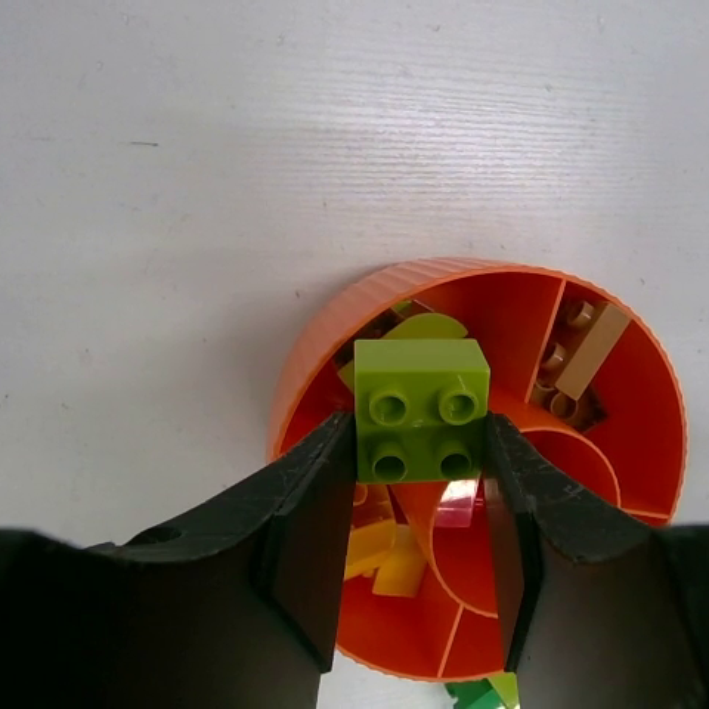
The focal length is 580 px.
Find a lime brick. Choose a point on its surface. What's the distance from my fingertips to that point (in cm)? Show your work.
Where the fingertips would meet: pixel (417, 425), depth ≈ 14.9 cm
Lime brick: pixel (423, 406), depth ≈ 13.9 cm
Forward = object depth - fingertip depth = 13.9 - 14.9 = -1.0 cm
Right of the fingertips ≈ 0.2 cm
Down from the fingertips ≈ -0.6 cm
Distance = sqrt(forward^2 + right^2 + down^2) = sqrt((-1.0)^2 + 0.2^2 + (-0.6)^2) = 1.2 cm
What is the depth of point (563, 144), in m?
0.271
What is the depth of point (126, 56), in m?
0.214
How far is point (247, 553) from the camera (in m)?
0.067
